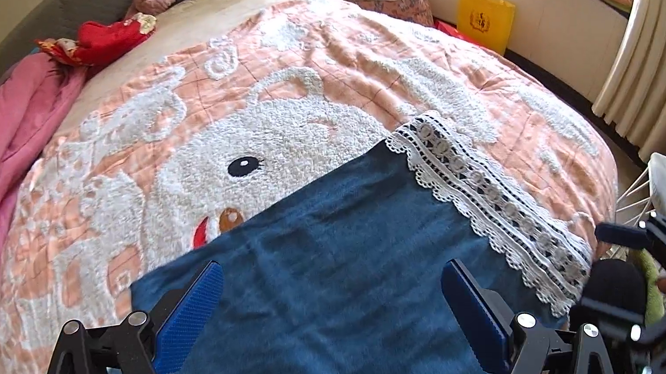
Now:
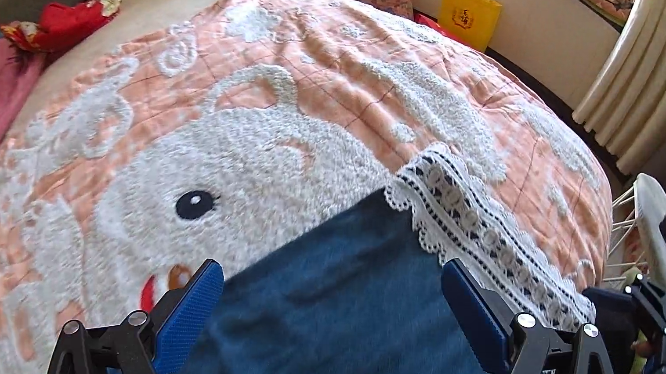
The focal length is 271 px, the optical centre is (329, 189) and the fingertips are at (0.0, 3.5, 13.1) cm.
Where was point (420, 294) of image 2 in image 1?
[417, 218]
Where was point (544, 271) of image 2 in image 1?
[531, 208]
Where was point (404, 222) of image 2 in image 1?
[402, 164]
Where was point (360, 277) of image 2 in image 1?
[369, 203]
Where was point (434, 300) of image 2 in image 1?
[429, 225]
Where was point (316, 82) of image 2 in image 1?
[338, 77]
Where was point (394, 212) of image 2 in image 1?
[393, 155]
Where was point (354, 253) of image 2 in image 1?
[363, 184]
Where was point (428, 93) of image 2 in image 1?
[430, 81]
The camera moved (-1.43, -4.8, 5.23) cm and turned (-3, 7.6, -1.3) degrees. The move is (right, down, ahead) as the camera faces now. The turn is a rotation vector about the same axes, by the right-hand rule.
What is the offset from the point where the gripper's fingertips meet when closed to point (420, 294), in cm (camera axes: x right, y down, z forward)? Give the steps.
Same point in image 1: (417, 218)
Lens distortion: too large to triangulate
Depth ≈ 13.8 cm
Right of the camera ≈ 5.1 cm
Down from the camera ≈ 5.9 cm
From the fingertips = (right, down, depth) - fingertips = (5.1, 5.9, 13.8) - (0.0, 3.5, 13.1) = (5.1, 2.4, 0.7) cm
Between the fingers? no
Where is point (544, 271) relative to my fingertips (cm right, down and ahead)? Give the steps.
Same point in image 1: (531, 208)
Lens distortion: too large to triangulate
Depth ≈ 13.8 cm
Right of the camera ≈ 15.0 cm
Down from the camera ≈ 5.7 cm
From the fingertips = (right, down, depth) - fingertips = (15.0, 5.7, 13.8) - (0.0, 3.5, 13.1) = (15.0, 2.2, 0.7) cm
Between the fingers? no
